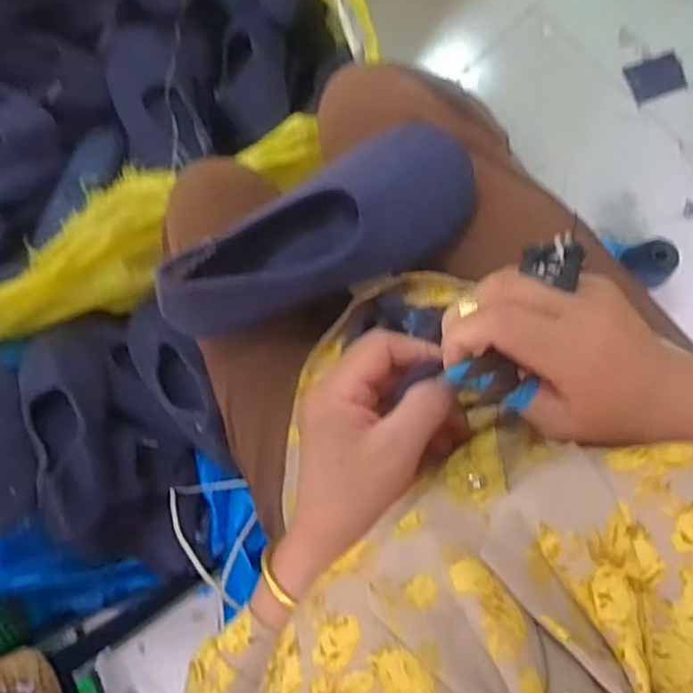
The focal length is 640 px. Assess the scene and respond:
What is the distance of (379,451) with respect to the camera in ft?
1.023

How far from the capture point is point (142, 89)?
32.19 inches

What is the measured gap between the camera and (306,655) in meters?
0.264

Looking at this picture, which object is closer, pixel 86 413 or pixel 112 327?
pixel 86 413

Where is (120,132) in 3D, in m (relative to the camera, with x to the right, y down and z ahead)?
(-0.293, -0.280, 0.873)

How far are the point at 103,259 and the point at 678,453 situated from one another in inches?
25.45

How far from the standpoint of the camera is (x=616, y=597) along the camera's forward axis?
224mm

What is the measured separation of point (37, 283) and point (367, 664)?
649mm

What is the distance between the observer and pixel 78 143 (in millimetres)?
896

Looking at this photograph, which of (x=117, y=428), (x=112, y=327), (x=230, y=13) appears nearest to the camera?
(x=117, y=428)

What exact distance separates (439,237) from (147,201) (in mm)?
351

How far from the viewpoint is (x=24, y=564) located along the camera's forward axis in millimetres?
820

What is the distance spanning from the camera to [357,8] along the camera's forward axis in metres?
0.728

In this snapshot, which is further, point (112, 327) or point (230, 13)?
point (230, 13)

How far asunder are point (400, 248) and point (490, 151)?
11.0 cm

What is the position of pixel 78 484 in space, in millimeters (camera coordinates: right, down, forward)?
(-267, 139, 672)

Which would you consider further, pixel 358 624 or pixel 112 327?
pixel 112 327

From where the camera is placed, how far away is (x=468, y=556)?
25.1cm

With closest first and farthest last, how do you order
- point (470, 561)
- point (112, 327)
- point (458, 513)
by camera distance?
point (470, 561)
point (458, 513)
point (112, 327)

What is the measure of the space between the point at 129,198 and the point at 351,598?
542mm

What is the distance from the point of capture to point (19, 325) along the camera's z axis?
829 millimetres

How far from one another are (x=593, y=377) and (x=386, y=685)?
151 millimetres

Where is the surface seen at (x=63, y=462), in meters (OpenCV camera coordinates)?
(-0.287, 0.119, 0.688)
